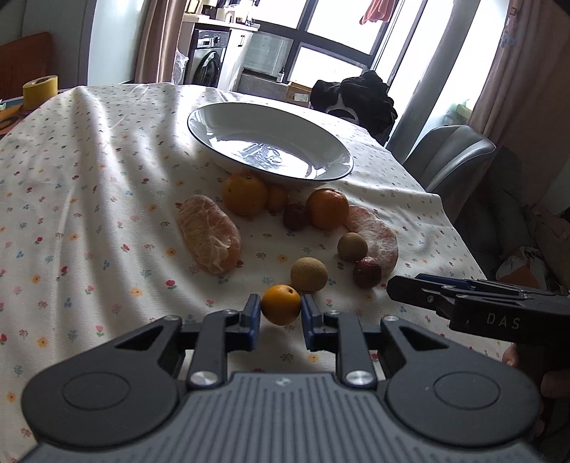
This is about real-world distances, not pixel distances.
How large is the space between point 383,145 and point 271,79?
1.829m

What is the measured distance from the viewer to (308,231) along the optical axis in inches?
9.72

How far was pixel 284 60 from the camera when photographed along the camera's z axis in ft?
7.852

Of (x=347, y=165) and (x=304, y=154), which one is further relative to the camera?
(x=304, y=154)

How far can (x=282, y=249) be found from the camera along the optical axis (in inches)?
8.67

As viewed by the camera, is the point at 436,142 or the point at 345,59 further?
the point at 345,59

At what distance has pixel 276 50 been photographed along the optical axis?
232.3 cm

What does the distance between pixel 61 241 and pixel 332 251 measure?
0.763 ft

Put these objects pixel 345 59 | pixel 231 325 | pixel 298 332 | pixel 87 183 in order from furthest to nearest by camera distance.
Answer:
pixel 345 59 > pixel 87 183 > pixel 298 332 > pixel 231 325

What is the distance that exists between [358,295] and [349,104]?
1.194 m

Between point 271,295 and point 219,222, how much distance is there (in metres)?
0.077

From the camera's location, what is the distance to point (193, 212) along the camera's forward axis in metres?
0.199

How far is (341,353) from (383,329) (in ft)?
0.084

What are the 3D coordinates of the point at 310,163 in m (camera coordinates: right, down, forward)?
(0.038, -0.097, 0.338)

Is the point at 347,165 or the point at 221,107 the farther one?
the point at 221,107

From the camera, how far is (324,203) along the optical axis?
23.8 cm

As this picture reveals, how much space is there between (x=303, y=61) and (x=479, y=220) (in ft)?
7.711

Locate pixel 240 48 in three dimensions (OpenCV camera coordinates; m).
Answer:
(-0.387, -1.777, 2.019)

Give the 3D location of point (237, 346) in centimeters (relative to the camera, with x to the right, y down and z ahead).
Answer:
(-1.7, 4.2, 9.6)

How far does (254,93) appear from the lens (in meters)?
2.550

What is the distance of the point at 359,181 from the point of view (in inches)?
14.27

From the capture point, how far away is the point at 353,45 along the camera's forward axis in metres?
2.136

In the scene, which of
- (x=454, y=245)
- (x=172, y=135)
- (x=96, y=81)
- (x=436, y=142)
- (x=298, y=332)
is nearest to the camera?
(x=298, y=332)
